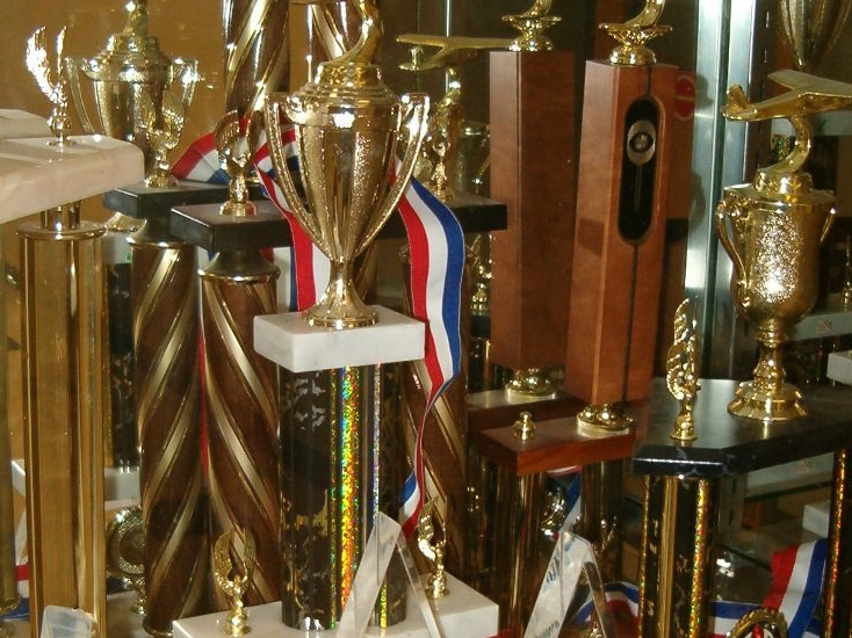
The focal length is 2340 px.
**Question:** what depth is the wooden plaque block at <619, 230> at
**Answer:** 128.6 cm

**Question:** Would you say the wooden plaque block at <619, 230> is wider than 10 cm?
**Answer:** Nope

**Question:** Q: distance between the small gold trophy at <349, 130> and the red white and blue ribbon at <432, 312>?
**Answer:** 12.6 cm

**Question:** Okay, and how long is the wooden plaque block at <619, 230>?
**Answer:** 18.7 cm

